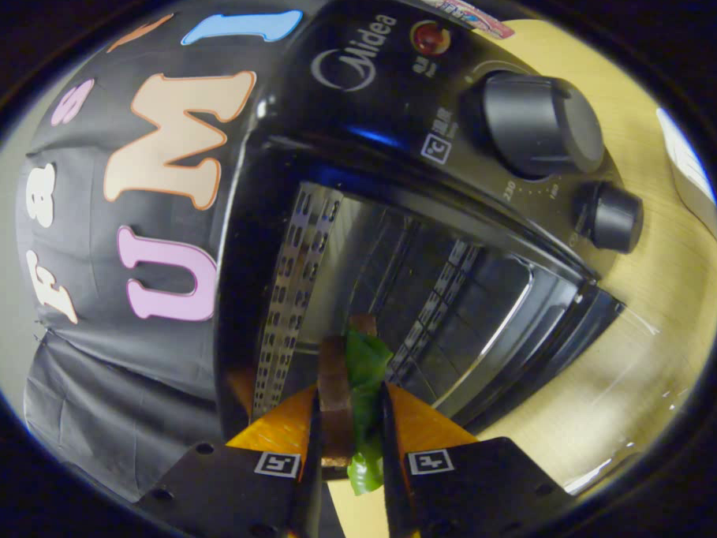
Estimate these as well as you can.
For the spot at (233, 144) versus the spot at (438, 251), the deeper object is the spot at (233, 144).
The depth of the spot at (158, 246) is 48.3 cm.
The real-world distance between the spot at (210, 412) and the spot at (431, 260) is approximately 98.4 cm.
